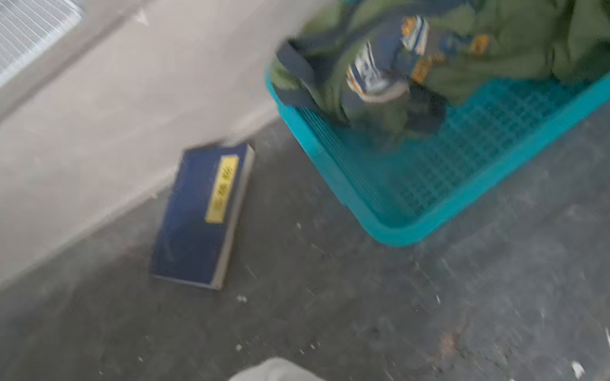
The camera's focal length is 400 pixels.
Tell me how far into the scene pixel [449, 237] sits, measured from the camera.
It's 40.5 centimetres away.

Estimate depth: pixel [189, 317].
Around 49.7 centimetres.

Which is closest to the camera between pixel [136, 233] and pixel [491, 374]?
Pixel [491, 374] is closest.

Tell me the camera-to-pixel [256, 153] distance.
Approximately 55.2 centimetres.

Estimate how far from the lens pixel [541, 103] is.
About 41.4 centimetres.

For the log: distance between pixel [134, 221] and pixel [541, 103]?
Just about 55.6 centimetres.

